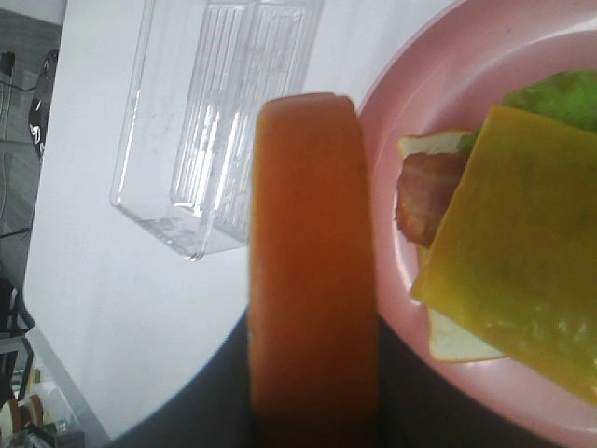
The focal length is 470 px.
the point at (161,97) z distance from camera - 0.410 meters
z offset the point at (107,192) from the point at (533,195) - 0.372 meters
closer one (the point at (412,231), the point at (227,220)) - the point at (412,231)
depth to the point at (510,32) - 0.208 meters
